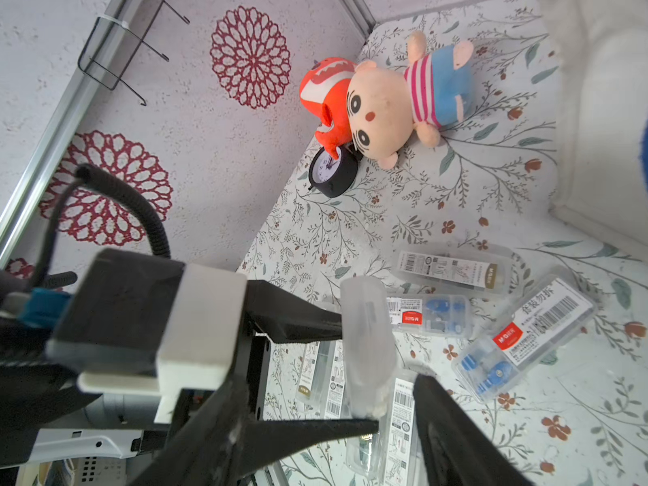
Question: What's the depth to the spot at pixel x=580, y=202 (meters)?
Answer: approx. 0.241 meters

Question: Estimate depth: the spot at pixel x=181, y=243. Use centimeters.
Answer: approx. 64.4 centimeters

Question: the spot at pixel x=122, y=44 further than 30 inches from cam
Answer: no

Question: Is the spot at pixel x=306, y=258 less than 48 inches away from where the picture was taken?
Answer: yes

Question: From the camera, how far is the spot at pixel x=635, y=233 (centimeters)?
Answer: approx. 21.8 centimeters

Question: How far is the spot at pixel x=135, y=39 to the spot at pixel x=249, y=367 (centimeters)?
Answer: approx. 55.1 centimeters

